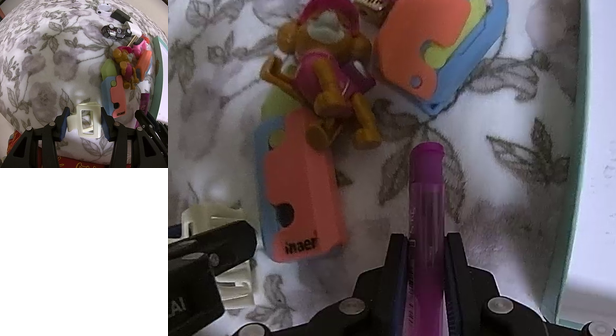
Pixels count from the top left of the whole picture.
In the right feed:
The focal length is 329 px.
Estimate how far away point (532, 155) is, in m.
0.14
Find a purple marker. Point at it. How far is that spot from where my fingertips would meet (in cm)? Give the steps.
Where the fingertips would meet: pixel (424, 247), depth ≈ 12.9 cm
Purple marker: pixel (426, 251), depth ≈ 10.9 cm
Forward = object depth - fingertip depth = 10.9 - 12.9 = -2.0 cm
Right of the fingertips ≈ 0.1 cm
Down from the fingertips ≈ -0.4 cm
Straight-line distance = √(forward² + right² + down²) = √((-2.0)² + 0.1² + (-0.4)²) = 2.0 cm
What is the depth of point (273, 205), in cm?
13.7
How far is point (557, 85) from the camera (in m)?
0.15
